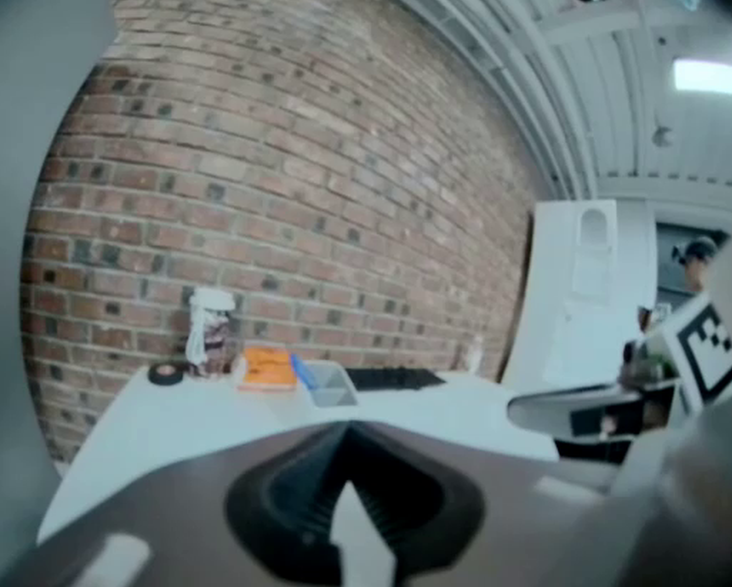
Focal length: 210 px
lens-to-container at pixel x=327, y=383 distance (millimetres) = 415
camera proximity the point at x=370, y=204 vs the point at x=447, y=337 = point at x=370, y=204
the point at x=310, y=212 depth (from camera) (millimetres) = 516
